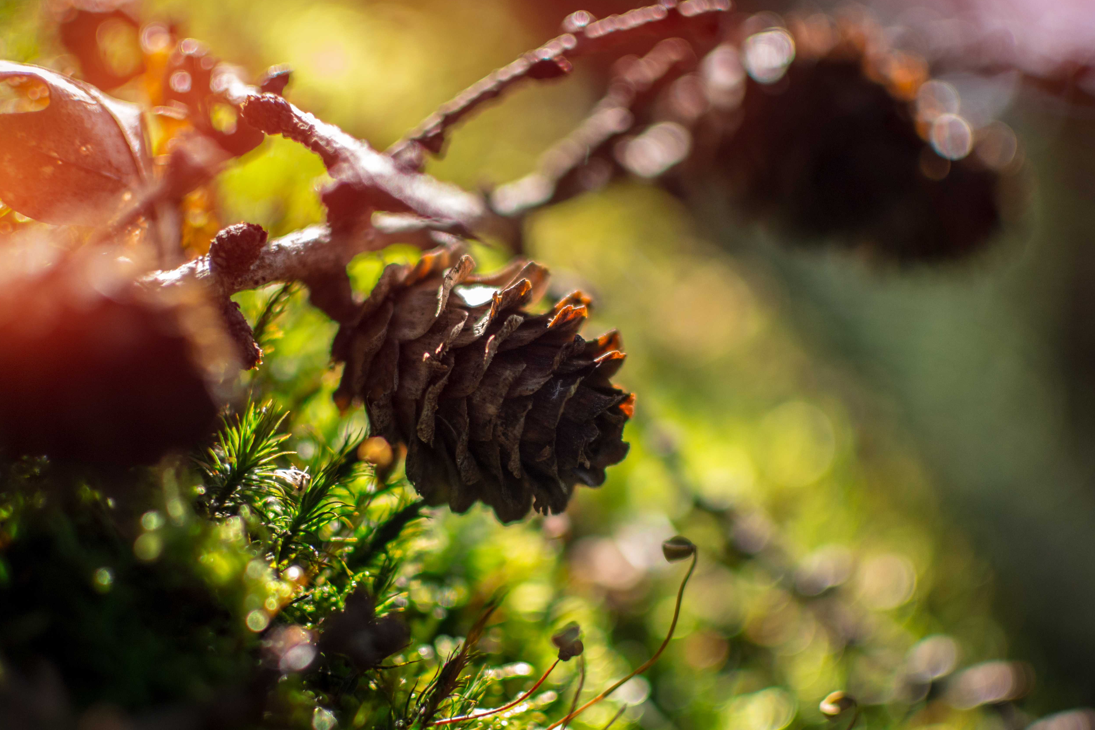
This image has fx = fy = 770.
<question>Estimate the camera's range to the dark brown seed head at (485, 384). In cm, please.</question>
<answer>approx. 6.7 centimeters</answer>
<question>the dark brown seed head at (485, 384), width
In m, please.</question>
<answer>approx. 0.022 meters</answer>
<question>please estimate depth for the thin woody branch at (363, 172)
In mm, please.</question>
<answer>approx. 68 millimeters</answer>
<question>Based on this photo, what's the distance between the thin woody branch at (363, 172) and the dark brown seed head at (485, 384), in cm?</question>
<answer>approx. 2.2 centimeters</answer>
